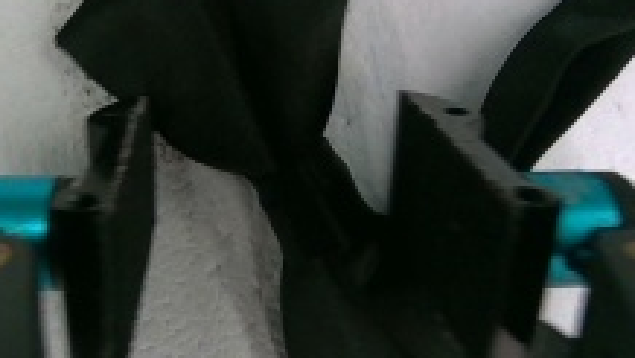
what is distance of the spot at <406, 199> to the camera
Tell me briefly.
Close to 9.6 cm.

How far does the camera sit from the spot at <578, 161>? Tell me briefly.
I'd estimate 13.6 cm.

Would you say the spot at <94, 260> sits under 13 cm away from the camera? Return a boolean.
True

What's the distance from my viewpoint to the spot at <231, 45>? Tell me briefly.
That's 9.7 cm.

Depth-wise, the spot at <269, 213> or the spot at <144, 260>: which comes first? Tell me briefly.
Closer: the spot at <144, 260>

How much distance separates the camera from the spot at <123, 48>? Tell me briefly.
About 9.5 cm.

Calculate the distance from the spot at <406, 199> to the spot at <269, 213>. Tell me briefly.
Around 2.7 cm, point to point.

How distant is the spot at <94, 260> from the spot at <123, 48>? Tell me briefly.
About 4.3 cm.

